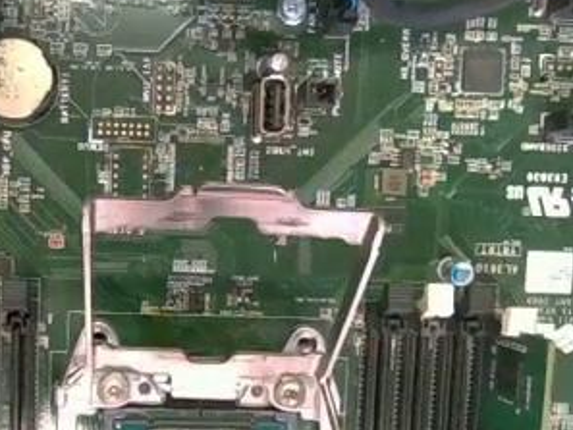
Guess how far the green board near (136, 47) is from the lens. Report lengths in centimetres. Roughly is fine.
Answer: Around 20 centimetres.
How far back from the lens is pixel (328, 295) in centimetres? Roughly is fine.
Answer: That's 21 centimetres.
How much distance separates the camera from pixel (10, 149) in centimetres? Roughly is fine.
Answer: Its depth is about 19 centimetres.
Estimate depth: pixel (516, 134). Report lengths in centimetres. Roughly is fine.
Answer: It's roughly 22 centimetres from the lens.
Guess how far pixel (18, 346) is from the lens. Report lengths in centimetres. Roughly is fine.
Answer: Depth: 19 centimetres.
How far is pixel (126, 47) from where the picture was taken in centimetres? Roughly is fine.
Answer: Depth: 20 centimetres.
